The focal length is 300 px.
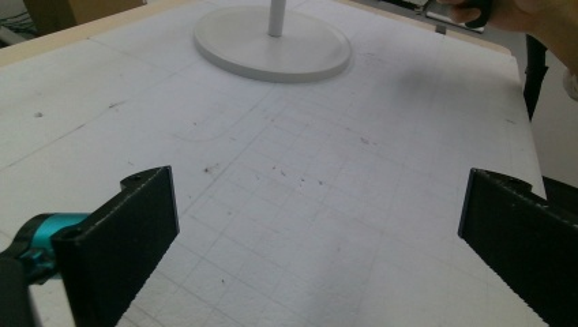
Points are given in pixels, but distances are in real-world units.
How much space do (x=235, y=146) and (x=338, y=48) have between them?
0.771 feet

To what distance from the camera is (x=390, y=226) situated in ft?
0.703

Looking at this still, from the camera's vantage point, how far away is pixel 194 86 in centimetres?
30.9

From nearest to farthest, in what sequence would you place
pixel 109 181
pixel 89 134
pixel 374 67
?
pixel 109 181
pixel 89 134
pixel 374 67

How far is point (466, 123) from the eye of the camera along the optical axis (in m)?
0.335

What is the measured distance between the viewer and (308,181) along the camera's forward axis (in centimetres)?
23.5

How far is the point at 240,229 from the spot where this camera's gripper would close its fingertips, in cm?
10.0

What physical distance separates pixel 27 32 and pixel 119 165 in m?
1.982

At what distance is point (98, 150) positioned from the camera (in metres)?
0.227

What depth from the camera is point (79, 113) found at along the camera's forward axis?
0.834ft

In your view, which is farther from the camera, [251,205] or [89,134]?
[89,134]

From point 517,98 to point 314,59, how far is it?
0.942 ft

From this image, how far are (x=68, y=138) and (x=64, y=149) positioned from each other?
0.013m

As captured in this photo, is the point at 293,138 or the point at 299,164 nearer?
the point at 299,164

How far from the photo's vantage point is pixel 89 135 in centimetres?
23.7

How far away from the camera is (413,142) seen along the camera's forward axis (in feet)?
0.962

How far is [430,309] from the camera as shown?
174 millimetres

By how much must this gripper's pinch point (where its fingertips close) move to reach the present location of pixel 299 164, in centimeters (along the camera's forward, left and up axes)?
(13.5, 0.1, 0.5)

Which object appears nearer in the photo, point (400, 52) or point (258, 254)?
point (258, 254)

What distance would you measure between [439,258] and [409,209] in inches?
1.65

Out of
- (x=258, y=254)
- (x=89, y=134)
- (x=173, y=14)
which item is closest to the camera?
(x=258, y=254)

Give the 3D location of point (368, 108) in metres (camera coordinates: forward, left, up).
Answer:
(0.326, -0.090, 0.060)

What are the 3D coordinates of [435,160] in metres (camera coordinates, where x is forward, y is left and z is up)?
(0.278, -0.140, 0.003)

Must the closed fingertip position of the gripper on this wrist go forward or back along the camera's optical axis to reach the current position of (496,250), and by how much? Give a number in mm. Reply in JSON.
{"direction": "back", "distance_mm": 39}

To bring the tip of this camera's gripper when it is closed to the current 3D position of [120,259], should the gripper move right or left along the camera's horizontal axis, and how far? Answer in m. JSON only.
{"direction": "left", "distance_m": 0.050}

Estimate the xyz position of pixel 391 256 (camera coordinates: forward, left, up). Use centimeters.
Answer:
(19.6, -7.0, -6.3)

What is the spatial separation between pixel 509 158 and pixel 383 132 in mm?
130
